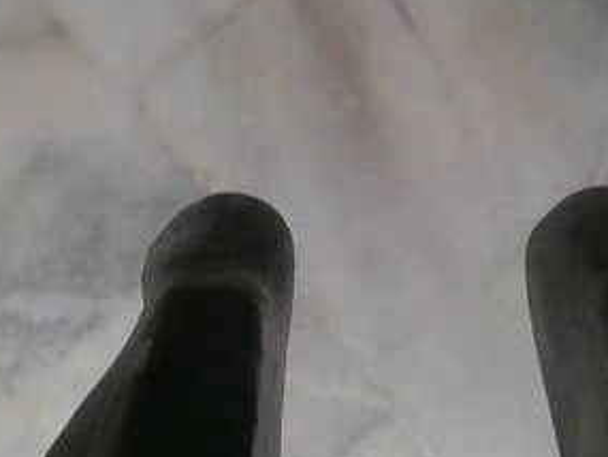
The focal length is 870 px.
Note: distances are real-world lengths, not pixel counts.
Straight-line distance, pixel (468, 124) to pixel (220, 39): 19 cm.
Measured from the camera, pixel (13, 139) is 69 cm away.
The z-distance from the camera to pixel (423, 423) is 65 cm.
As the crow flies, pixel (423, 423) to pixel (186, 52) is 33 cm.
